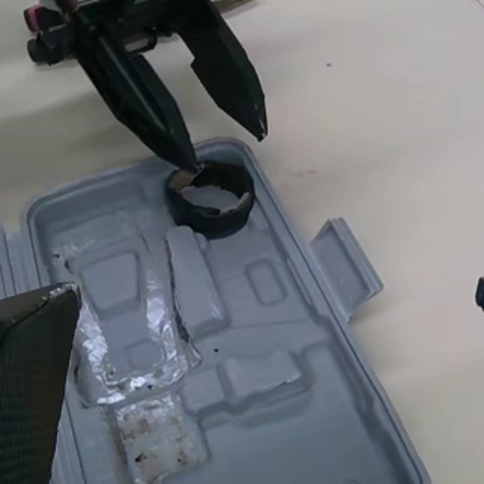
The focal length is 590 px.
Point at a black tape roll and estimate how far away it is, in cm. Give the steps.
Pixel: (214, 223)
Endpoints: (167, 199), (254, 199)
Size in the image = 254 - 167 = 87 px
Physical size ≈ 4.2 cm
Depth = focal length * physical size / size in the image = 590 * 4.2 / 87 = 28.5 cm
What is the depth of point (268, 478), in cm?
22.3
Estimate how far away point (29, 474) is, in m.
0.078
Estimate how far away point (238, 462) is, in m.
0.227
